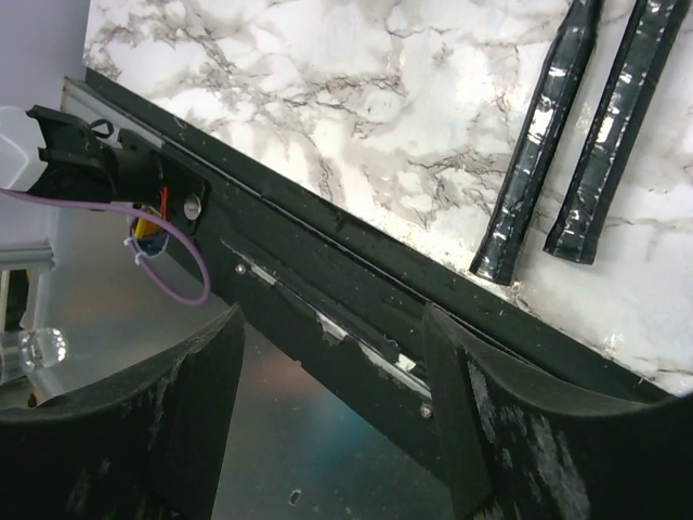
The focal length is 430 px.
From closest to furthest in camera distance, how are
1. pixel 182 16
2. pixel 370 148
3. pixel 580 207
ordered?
pixel 580 207 < pixel 370 148 < pixel 182 16

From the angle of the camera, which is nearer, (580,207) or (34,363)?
(580,207)

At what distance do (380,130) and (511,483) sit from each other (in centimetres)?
31.7

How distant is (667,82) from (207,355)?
287 mm

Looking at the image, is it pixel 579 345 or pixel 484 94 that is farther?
pixel 484 94

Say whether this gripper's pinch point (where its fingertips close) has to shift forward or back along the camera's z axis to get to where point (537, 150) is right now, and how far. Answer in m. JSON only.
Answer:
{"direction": "forward", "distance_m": 0.114}

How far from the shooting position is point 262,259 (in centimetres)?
44.2

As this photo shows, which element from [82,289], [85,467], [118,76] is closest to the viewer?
[85,467]

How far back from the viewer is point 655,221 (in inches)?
9.87

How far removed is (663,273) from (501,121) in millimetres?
140

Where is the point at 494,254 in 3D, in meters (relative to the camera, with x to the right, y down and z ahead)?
(0.096, -0.005, 0.281)

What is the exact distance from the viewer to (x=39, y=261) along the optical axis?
0.728 meters

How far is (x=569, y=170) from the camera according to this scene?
0.275 meters

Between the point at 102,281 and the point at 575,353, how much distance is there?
634mm

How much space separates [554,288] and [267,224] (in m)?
0.275

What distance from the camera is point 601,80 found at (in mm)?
260

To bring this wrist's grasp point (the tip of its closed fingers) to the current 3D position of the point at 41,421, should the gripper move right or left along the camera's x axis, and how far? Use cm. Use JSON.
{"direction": "left", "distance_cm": 3.3}

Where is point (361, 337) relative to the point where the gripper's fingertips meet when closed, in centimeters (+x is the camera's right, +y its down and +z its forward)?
(1.6, 4.8, 23.2)

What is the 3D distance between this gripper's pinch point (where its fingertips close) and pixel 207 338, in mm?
48

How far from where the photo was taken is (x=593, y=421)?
46 mm

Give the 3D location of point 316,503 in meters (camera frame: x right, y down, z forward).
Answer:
(-0.033, 0.242, 0.424)

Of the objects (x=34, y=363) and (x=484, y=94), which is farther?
(x=34, y=363)

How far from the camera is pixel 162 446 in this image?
0.083 metres

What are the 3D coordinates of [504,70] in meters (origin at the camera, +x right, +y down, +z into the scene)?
(0.107, -0.133, 0.292)

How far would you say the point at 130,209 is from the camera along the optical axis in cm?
50.0

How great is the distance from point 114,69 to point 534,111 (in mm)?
566

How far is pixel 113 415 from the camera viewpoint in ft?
0.217
